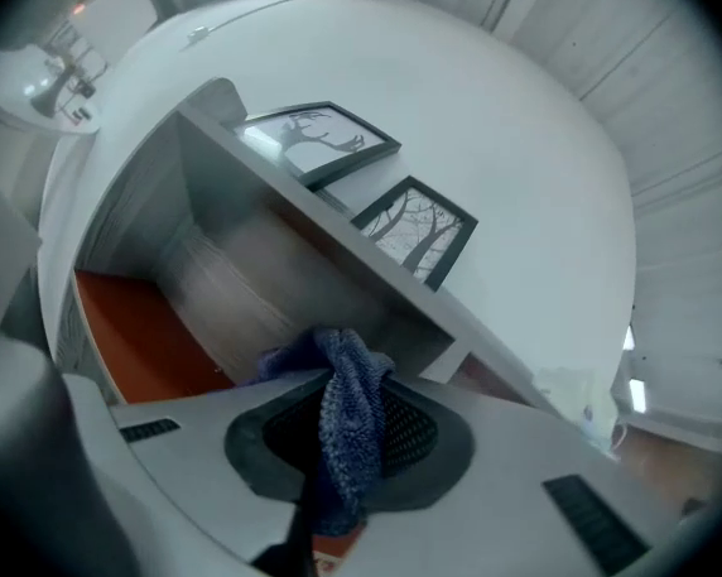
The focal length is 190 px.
Find the real distance, not the image one, between the spot at pixel (490, 315) and the dark blue cloth seen at (347, 414). In millimeters, please.
237

